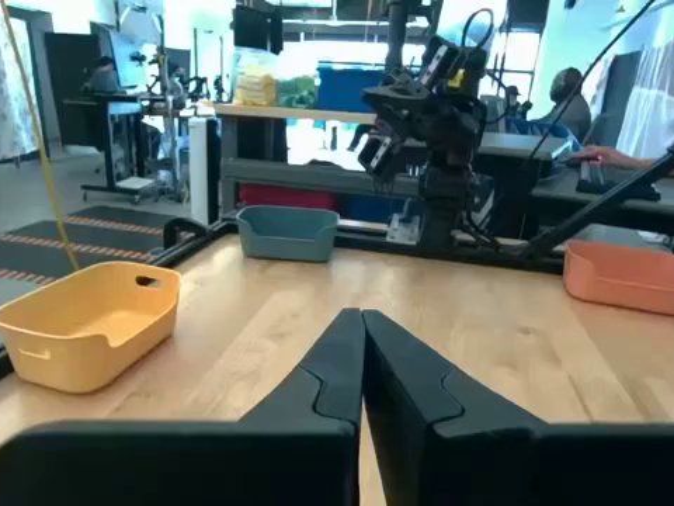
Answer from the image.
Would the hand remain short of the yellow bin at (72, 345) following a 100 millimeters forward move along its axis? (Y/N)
Y
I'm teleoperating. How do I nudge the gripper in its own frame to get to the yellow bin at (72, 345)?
Move the gripper 198 millimeters to the left, 125 millimeters down and 204 millimeters forward.
